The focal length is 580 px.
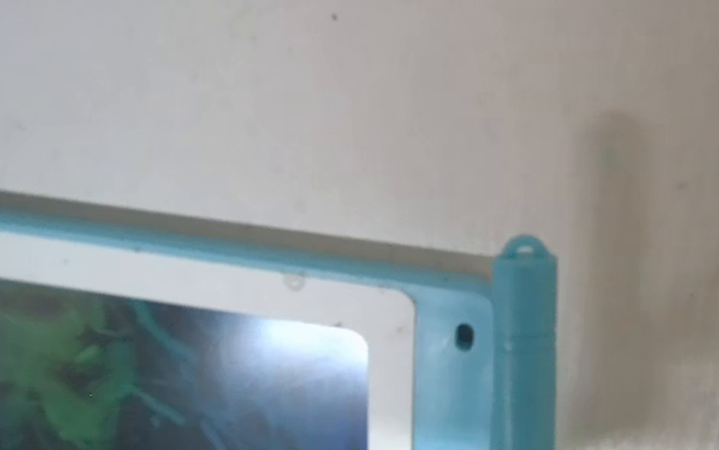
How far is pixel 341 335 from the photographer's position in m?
0.107

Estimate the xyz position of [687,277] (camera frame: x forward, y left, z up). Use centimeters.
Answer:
(8.6, -5.5, -0.8)

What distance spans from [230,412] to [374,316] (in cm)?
3.6

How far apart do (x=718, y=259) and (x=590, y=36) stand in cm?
4.0

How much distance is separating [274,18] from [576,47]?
0.046 metres

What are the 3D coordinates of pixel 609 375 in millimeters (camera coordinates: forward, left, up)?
(95, -45, -25)

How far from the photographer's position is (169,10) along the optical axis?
10.1cm

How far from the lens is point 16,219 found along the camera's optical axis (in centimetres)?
12.0

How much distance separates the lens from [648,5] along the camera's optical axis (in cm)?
7.8

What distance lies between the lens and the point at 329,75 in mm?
96

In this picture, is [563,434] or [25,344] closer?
[563,434]

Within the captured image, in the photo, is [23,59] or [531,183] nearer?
[531,183]

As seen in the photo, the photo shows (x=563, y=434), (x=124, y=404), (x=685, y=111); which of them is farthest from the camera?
(x=124, y=404)

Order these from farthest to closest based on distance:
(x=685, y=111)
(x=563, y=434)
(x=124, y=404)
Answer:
(x=124, y=404)
(x=563, y=434)
(x=685, y=111)

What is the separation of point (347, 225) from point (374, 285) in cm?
1.1

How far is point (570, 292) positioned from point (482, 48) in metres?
0.040

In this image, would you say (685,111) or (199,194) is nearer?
(685,111)

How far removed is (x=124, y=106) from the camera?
10.9 cm

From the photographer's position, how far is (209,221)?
0.110 m

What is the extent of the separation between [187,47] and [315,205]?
1.16 inches

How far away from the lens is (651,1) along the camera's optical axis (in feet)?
0.256

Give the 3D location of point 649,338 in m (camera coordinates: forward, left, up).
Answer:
(0.091, -0.050, -0.018)

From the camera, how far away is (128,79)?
0.107 m
